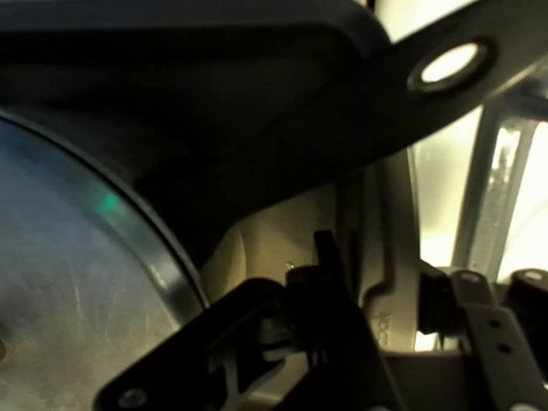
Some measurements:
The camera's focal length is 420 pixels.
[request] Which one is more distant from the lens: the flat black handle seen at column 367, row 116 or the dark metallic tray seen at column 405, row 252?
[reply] The dark metallic tray is the farther one.
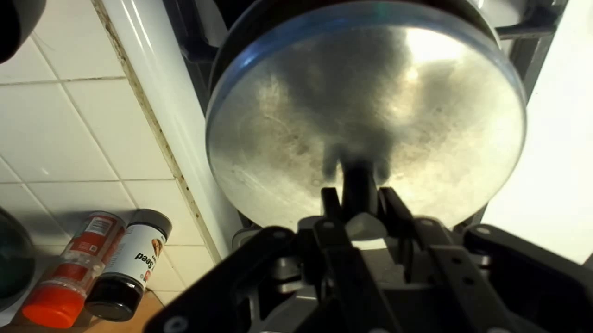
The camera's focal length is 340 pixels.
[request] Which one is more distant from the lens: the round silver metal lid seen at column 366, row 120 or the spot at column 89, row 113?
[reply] The spot at column 89, row 113 is the farther one.
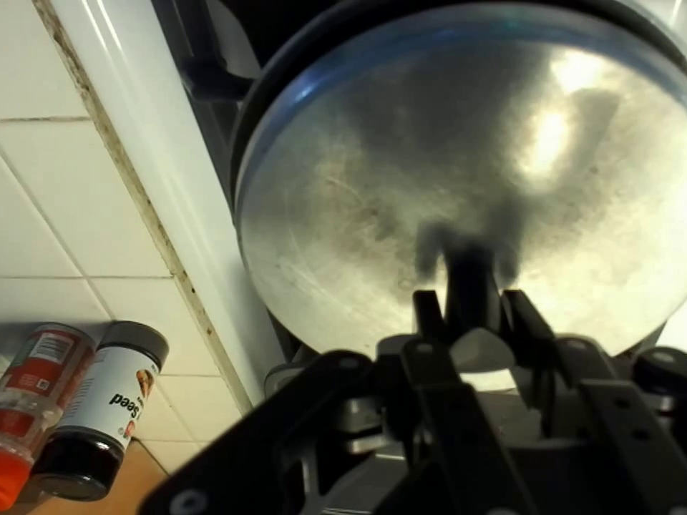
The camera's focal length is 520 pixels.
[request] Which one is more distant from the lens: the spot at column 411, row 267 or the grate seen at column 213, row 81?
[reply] The grate seen at column 213, row 81 is the farther one.
